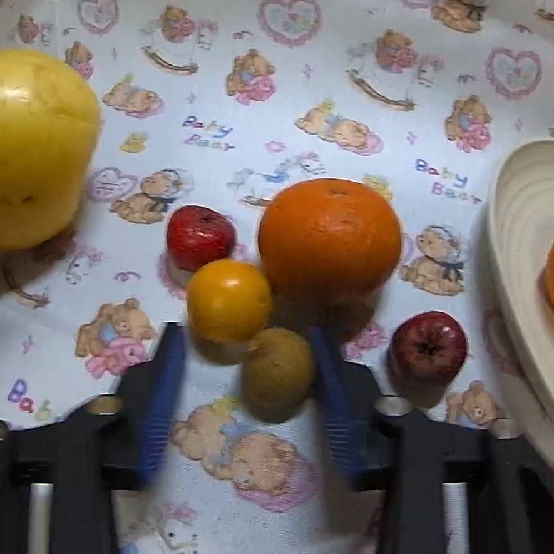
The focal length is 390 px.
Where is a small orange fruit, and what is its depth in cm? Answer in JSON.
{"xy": [228, 301], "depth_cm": 11.3}
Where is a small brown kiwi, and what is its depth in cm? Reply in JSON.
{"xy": [277, 372], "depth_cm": 10.2}
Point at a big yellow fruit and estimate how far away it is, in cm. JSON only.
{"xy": [7, 149], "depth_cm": 10.7}
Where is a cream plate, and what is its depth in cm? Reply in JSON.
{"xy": [518, 212], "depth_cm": 15.3}
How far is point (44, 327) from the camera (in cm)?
13.4
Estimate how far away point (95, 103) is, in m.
0.139
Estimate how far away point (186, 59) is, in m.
0.223
